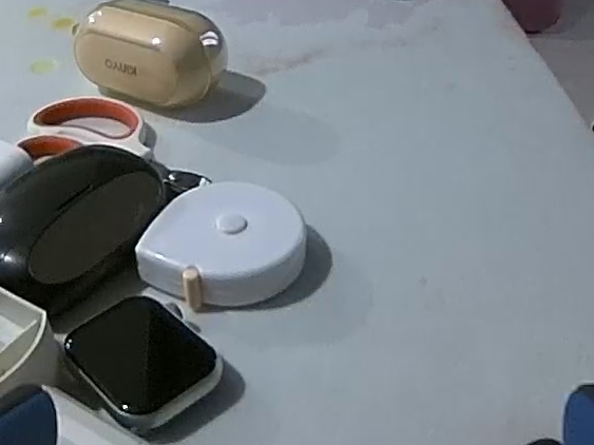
Placing a thin print of this photo face up on a lightbox and looking down, which side would the smartwatch located at (142, 363) appear on: right or left?
left
If this photo were flipped vertically, which side would the smartwatch located at (142, 363) be on, left or right?
left
